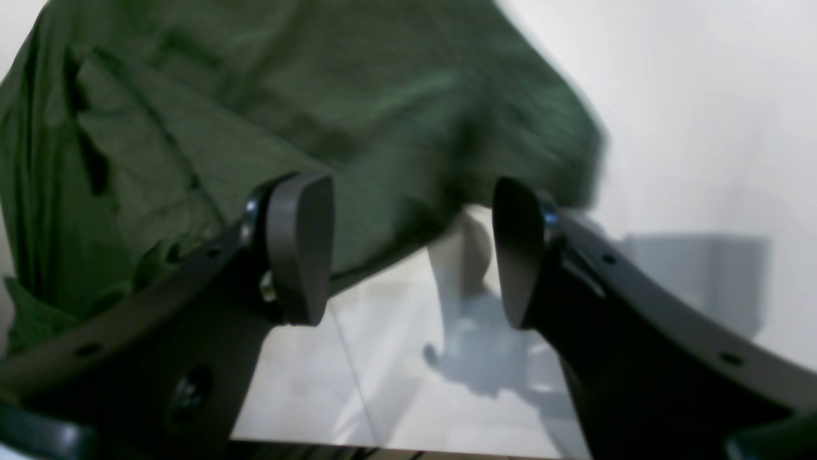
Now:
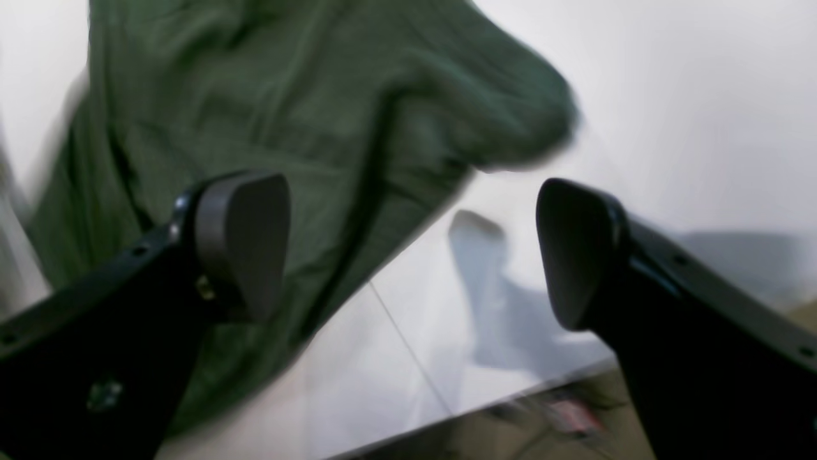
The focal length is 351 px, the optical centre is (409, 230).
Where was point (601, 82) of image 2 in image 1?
[643, 141]
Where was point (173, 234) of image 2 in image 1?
on the gripper
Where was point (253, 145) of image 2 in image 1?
[219, 107]
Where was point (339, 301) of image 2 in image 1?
hidden
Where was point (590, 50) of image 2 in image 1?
[640, 98]
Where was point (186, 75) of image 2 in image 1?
[152, 0]
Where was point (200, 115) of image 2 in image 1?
[163, 54]
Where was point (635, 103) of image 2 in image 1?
[676, 178]
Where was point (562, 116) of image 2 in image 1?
[584, 172]
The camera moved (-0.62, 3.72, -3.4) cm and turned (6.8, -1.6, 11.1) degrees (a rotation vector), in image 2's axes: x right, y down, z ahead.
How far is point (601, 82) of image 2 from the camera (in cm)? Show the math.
Match in image 1: (643, 141)
Lens distortion: small
Without the rotation = (643, 141) rotated by (-6.8, 1.6, -11.1) degrees = (633, 139)
Parallax in y = 139 - 82 = 57 px
Pixels from centre = 139 - 230 = -91 px
Depth = (focal length × move down - pixels from centre × move ahead) / parallax = (351 × 3.72 - (-91) × (-3.4)) / 57 = (1305.72 - 309.4) / 57 = 996.32 / 57 = 17.5 cm
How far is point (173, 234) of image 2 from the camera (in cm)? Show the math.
Match in image 1: it moves with the camera, so can't triangulate
Depth ≈ 6.7 cm
